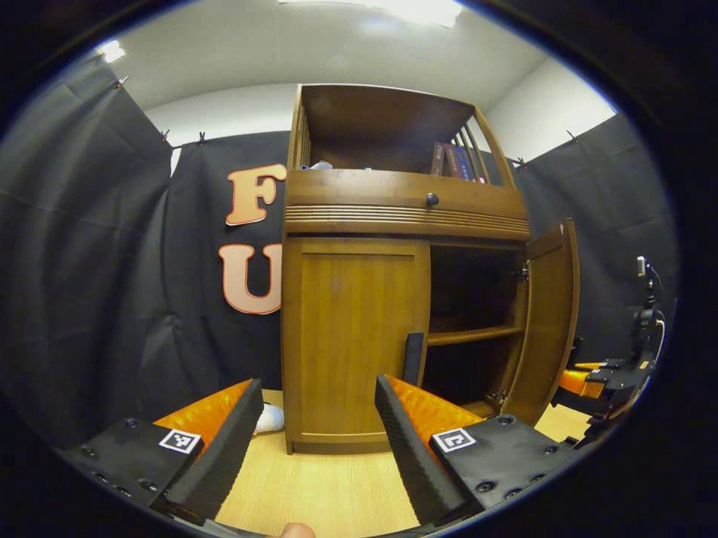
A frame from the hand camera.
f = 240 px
- depth to the spot at (235, 285) (metres): 0.873
- true distance the spot at (136, 155) to the spot at (404, 205) (metres): 1.007
- line length the spot at (150, 229) to the spot at (235, 285) (metres): 0.463
